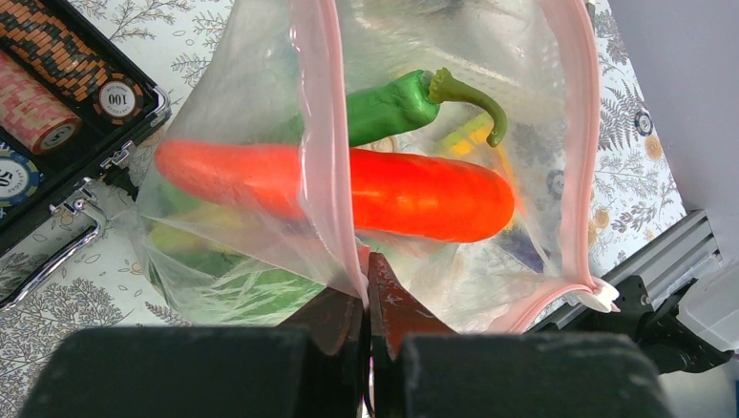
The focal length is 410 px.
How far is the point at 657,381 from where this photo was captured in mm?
32

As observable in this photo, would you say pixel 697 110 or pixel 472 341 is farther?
pixel 697 110

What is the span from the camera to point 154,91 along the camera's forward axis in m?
0.322

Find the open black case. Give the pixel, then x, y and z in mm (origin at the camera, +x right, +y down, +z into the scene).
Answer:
[33, 216], at (-234, 5, 285)

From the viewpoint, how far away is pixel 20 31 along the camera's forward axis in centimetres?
29.0

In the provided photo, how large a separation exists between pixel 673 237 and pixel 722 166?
131 millimetres

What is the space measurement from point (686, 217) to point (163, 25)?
0.778 m

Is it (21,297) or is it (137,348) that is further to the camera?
(21,297)

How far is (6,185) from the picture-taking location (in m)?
0.284

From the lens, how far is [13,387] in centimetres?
29.6

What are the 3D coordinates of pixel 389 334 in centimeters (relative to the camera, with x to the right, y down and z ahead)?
(0.4, 2.3, 7.7)

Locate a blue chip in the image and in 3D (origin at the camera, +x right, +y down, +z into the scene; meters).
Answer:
[4,178], at (-0.254, -0.021, 0.285)

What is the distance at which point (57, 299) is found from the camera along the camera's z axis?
312mm

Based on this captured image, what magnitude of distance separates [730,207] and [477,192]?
27.79 inches

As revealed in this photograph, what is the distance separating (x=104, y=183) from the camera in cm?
32.9

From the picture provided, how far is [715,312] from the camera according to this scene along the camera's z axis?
1.230ft

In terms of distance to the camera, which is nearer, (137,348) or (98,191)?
(137,348)

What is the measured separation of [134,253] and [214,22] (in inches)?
8.77

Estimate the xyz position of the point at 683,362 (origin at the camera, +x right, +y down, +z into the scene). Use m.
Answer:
(0.321, 0.157, 0.412)

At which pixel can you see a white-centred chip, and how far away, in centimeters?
(120, 99), 32.5 centimeters
